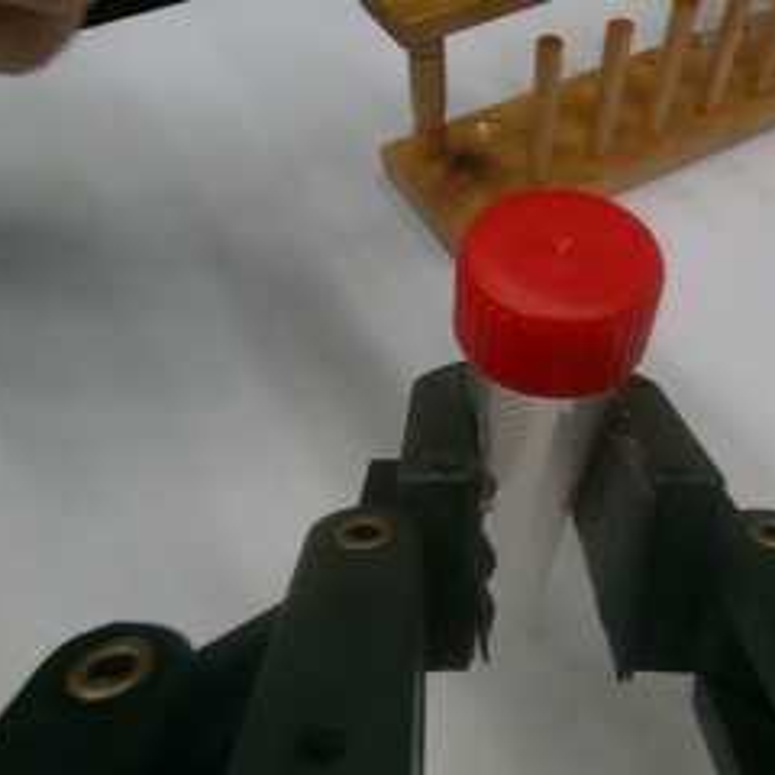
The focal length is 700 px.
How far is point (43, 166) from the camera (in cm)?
32.5
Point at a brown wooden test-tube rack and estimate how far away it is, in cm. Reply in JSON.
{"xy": [605, 127], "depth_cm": 28.1}
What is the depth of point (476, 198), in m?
0.284
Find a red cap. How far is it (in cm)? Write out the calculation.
Position in the image: (560, 253)
Endpoints: (560, 192), (560, 395)
Apparent size = 395 - 192 = 203 px
Actual size ≈ 1.8 cm
Depth = focal length * actual size / apparent size = 700 * 1.8 / 203 = 6.2 cm
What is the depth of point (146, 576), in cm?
21.0
